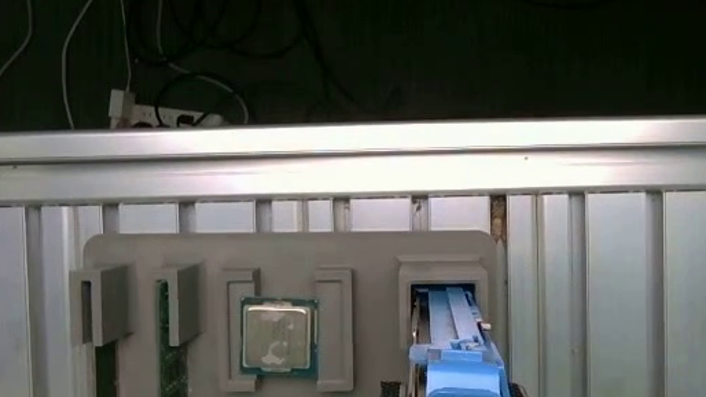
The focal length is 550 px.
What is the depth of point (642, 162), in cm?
27.7
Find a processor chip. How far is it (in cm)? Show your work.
Location: (279, 327)
Edges: (277, 373), (279, 299)
Size in pixels = sqrt((279 - 277)^2 + (373 - 299)^2) = 74 px
Real size ≈ 3.6 cm
Distance = focal length * real size / size in pixels = 550 * 3.6 / 74 = 26.8 cm
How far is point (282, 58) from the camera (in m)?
1.11
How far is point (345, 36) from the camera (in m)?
1.10
